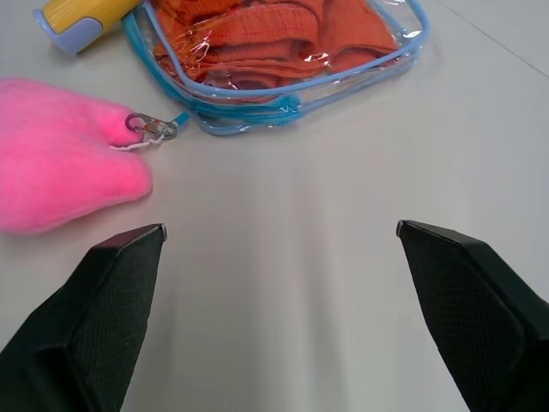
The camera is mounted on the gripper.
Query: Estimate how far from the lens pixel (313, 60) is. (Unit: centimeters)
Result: 24.7 centimeters
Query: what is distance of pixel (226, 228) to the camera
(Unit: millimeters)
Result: 215 millimeters
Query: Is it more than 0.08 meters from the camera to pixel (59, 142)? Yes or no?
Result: Yes
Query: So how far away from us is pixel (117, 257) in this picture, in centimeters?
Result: 7.2 centimeters
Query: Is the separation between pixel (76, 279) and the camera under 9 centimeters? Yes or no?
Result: Yes
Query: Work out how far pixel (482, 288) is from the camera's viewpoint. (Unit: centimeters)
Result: 6.5 centimeters
